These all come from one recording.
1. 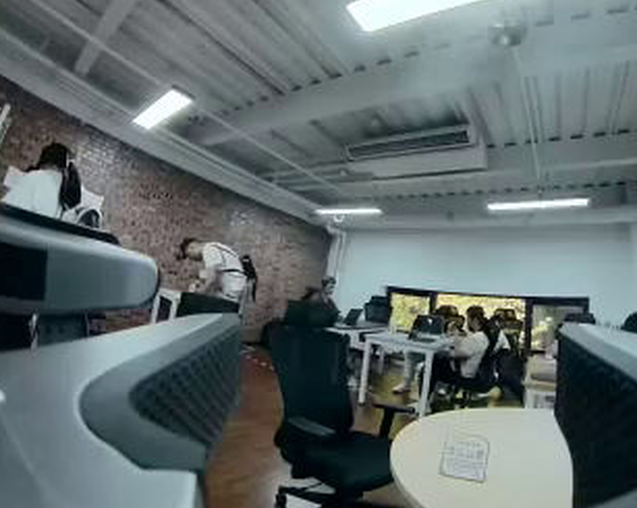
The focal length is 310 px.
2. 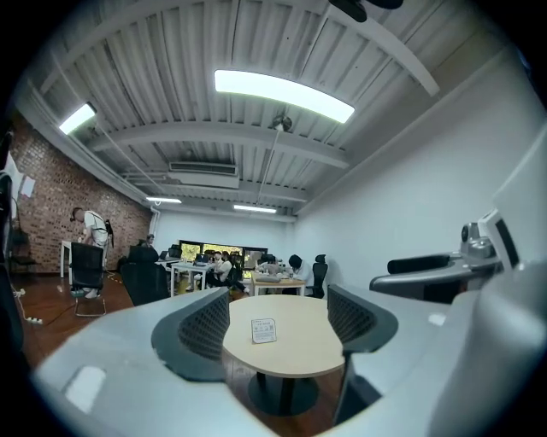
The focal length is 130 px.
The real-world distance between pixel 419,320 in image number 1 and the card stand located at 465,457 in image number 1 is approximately three hundred two centimetres.
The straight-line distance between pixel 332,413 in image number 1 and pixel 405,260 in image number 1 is four hundred six centimetres.
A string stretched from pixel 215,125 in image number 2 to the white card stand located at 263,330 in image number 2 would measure two hundred twenty-five centimetres.
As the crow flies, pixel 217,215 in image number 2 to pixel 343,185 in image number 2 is three hundred ninety-four centimetres.
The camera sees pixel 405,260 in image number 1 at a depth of five hundred thirty-seven centimetres.
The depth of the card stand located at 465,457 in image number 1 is seventy-three centimetres.
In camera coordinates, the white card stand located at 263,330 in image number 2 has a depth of forty-nine centimetres.
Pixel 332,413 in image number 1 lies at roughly one hundred sixty-four centimetres from the camera.
